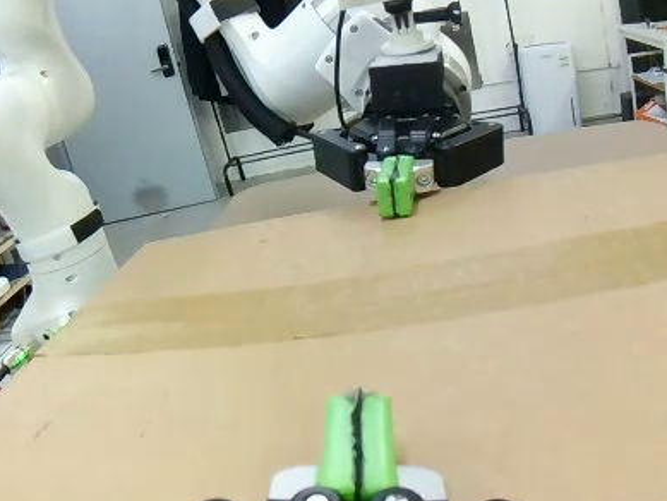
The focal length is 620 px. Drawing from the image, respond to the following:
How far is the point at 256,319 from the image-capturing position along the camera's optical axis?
24.0 cm

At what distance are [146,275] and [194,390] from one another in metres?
0.13

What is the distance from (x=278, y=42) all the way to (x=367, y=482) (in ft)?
1.53

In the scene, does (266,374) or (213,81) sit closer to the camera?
(266,374)

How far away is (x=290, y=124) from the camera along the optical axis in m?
0.55

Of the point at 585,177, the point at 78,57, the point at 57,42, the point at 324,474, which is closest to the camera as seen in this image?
the point at 324,474

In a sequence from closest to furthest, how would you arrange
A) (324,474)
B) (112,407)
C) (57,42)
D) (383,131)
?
(324,474) → (112,407) → (383,131) → (57,42)

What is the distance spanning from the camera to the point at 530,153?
28.73 inches

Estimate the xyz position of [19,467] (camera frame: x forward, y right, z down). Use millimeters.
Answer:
(173, -102, 70)

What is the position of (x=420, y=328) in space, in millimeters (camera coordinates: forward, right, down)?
(207, 30, 27)

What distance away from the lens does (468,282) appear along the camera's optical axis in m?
0.23

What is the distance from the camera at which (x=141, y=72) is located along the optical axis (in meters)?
3.65

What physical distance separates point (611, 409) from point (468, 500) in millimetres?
47

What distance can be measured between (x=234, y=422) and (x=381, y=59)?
1.008ft

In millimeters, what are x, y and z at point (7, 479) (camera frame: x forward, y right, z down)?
(168, -105, 73)

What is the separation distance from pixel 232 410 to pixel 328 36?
1.268ft

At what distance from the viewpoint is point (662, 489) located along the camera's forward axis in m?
0.12

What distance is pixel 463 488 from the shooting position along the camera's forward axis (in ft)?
0.44

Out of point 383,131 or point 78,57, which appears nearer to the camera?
point 383,131

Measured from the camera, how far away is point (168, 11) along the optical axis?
3531 millimetres

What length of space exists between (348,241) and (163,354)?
0.12 meters

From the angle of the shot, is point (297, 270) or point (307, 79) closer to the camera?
point (297, 270)

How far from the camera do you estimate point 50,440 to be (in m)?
0.19
